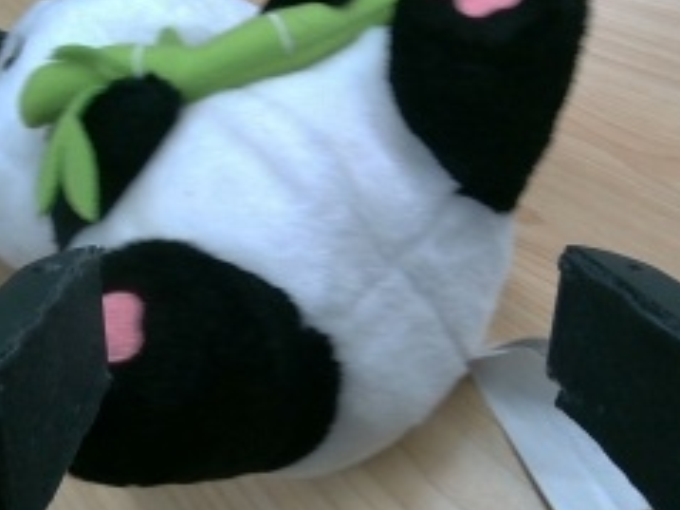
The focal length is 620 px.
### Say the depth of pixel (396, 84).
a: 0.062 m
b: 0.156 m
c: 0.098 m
b

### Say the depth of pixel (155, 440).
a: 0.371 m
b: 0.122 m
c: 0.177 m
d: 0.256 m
b

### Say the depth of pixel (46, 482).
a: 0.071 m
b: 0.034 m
a

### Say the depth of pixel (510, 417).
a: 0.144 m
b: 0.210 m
b

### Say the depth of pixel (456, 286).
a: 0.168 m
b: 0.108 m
a

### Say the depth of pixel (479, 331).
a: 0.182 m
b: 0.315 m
a

